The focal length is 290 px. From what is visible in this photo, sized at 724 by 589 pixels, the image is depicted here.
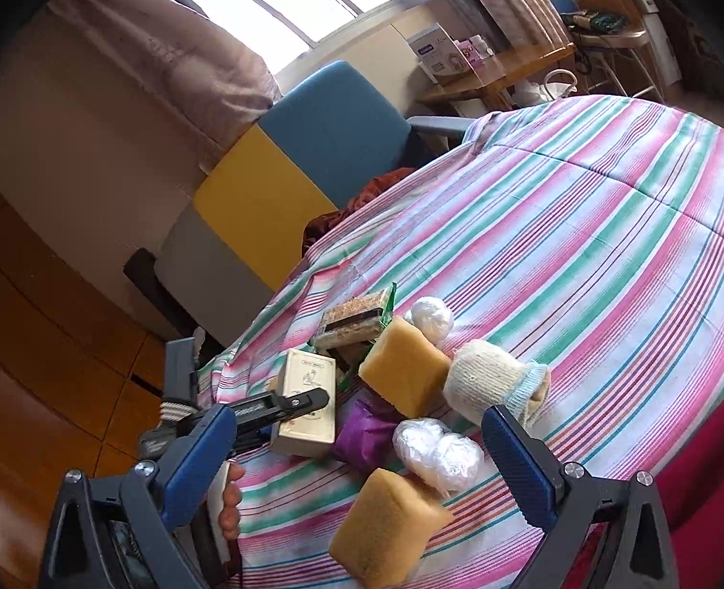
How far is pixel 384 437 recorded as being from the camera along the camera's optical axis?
216mm

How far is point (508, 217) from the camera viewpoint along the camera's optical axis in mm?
301

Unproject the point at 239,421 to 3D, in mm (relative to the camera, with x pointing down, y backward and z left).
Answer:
(87, -178, 86)

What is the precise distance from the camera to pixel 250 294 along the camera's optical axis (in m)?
1.04

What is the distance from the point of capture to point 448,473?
0.14 m

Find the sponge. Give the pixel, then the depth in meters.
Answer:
[389, 525], 0.131 meters

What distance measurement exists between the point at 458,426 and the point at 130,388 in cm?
146.4

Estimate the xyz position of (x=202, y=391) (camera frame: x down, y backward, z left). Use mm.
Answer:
(216, -579, 368)

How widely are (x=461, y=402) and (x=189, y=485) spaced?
0.531ft

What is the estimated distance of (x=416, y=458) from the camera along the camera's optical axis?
163 millimetres

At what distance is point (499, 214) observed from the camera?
31.6 centimetres

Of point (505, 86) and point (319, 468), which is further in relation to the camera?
point (505, 86)

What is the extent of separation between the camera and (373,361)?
0.22 m

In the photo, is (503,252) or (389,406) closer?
(389,406)

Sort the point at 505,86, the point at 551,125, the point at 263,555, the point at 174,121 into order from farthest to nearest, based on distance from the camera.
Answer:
the point at 174,121 → the point at 505,86 → the point at 551,125 → the point at 263,555

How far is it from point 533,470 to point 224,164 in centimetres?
107.3

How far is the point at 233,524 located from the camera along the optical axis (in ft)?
0.53

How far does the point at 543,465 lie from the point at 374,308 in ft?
0.72
